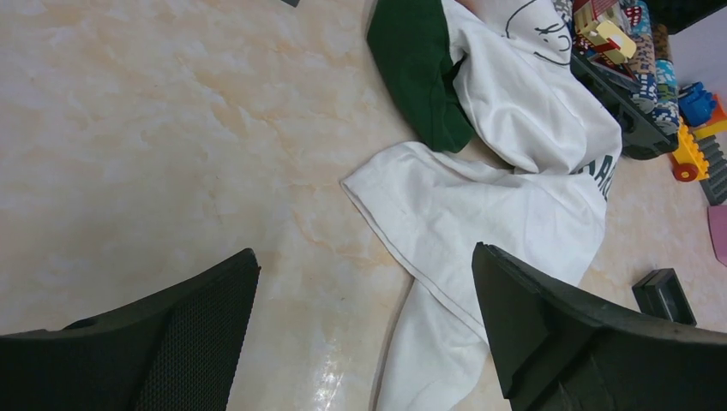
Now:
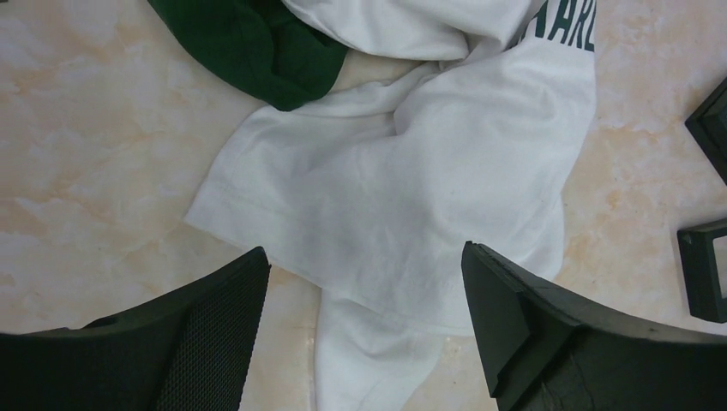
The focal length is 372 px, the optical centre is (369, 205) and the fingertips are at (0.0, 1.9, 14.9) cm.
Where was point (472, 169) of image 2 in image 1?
[543, 233]
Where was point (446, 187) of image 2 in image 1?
[528, 236]
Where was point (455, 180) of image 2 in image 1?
[533, 234]
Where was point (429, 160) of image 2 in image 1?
[523, 213]
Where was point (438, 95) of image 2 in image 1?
[530, 181]
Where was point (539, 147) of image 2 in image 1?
[575, 243]
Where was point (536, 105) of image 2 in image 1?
[579, 214]
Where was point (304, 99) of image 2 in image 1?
[448, 148]
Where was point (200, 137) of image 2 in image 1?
[368, 137]
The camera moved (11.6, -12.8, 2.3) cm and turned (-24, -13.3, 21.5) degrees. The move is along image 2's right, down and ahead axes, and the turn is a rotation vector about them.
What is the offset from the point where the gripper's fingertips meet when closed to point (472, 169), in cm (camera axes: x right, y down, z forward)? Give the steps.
Same point in image 1: (543, 233)
Lens distortion: small
With the camera's turn undone = (543, 233) rotated by (24, 13.3, -21.5) degrees = (654, -41)
Disparity in y = -41 - 169 = -210 px
Pixels from centre = -41 - 205 = -246 px
Depth = (focal length * move down - pixels from centre * move ahead) / disparity = (372 * (-12.8) - (-246) * 2.3) / (-210) = (-4761.6 - (-565.8)) / (-210) = -4195.8 / (-210) = 20.0 cm
Right of the camera = (x - centre x) * depth / focal length = (472 - 369) * 20.0 / 372 = 5.5 cm
Down from the camera = (y - centre y) * depth / focal length = (169 - 205) * 20.0 / 372 = -1.9 cm
Offset = (right, down, depth) - fingertips = (5.5, -1.9, 20.0) - (0.0, 1.9, 14.9) = (5.5, -3.8, 5.1) cm
Between the fingers? no
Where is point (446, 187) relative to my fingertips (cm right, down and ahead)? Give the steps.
Same point in image 1: (528, 236)
Lens distortion: small
With the camera's turn undone = (528, 236) rotated by (24, 13.3, -21.5) degrees = (633, -28)
Disparity in y = -28 - 187 = -215 px
Pixels from centre = -28 - 205 = -233 px
Depth = (focal length * move down - pixels from centre * move ahead) / disparity = (372 * (-12.8) - (-233) * 2.3) / (-215) = (-4761.6 - (-535.9)) / (-215) = -4225.7 / (-215) = 19.7 cm
Right of the camera = (x - centre x) * depth / focal length = (446 - 369) * 19.7 / 372 = 4.1 cm
Down from the camera = (y - centre y) * depth / focal length = (187 - 205) * 19.7 / 372 = -1.0 cm
Offset = (right, down, depth) - fingertips = (4.1, -1.0, 19.7) - (0.0, 1.9, 14.9) = (4.1, -2.9, 4.8) cm
Between the fingers? no
